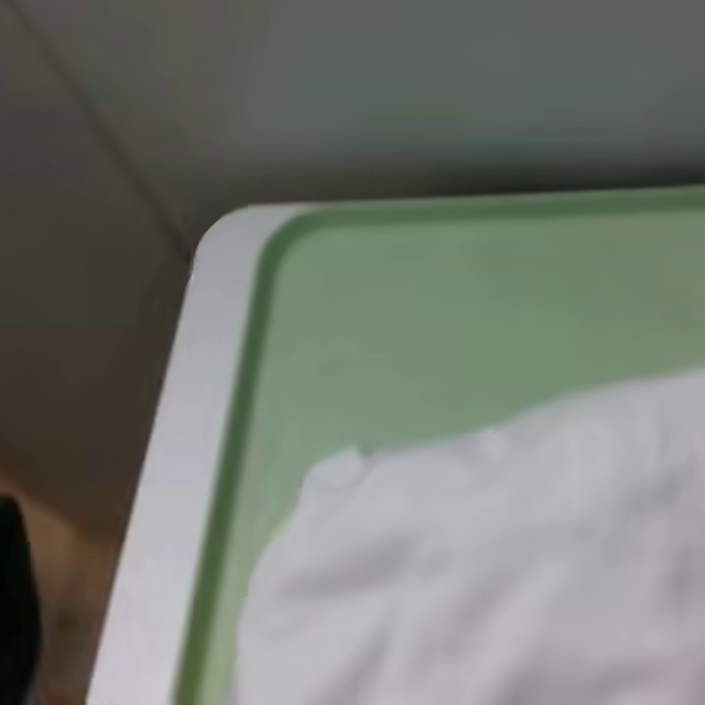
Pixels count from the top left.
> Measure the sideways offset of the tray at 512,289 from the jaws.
About 1.8 in right.
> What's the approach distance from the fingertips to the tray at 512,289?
Approx. 14.7 in.
